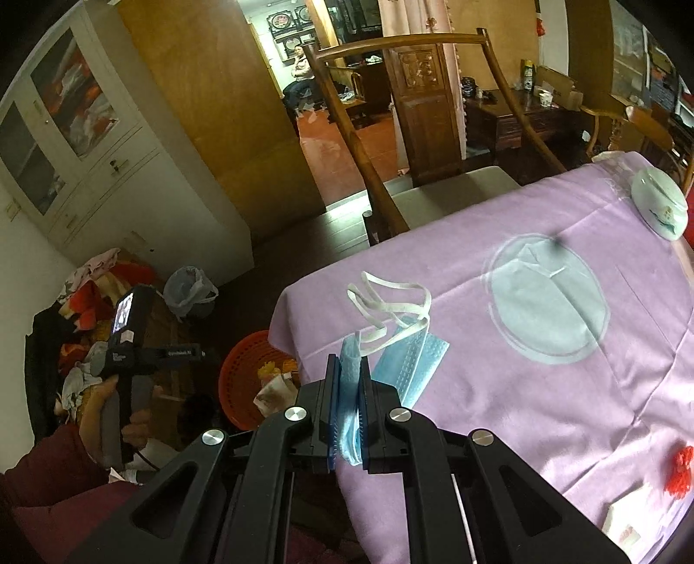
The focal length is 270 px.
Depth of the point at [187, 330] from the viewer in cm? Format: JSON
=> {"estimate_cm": 124.4}
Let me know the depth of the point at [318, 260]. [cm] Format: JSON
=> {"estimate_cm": 140.2}
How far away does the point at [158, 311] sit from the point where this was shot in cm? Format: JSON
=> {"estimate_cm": 106.2}
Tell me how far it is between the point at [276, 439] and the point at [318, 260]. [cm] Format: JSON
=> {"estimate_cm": 136.5}
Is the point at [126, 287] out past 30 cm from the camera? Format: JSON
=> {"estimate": true}
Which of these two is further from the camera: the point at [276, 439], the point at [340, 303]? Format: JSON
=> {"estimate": "point at [340, 303]"}
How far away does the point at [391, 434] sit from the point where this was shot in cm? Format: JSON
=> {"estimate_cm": 7.2}
